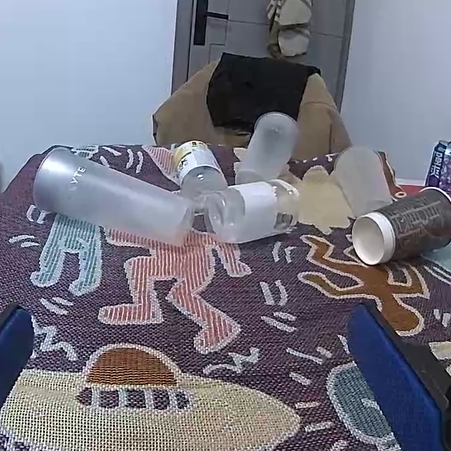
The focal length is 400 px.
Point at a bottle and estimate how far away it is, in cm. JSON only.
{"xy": [261, 209], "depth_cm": 45.1}
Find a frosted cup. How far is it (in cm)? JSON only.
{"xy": [72, 185], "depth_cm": 45.2}
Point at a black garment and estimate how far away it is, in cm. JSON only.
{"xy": [247, 87], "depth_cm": 114.8}
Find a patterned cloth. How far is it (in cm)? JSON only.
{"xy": [189, 449], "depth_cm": 22.2}
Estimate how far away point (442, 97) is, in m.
1.204
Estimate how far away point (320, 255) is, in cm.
45.8
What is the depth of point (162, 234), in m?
0.443
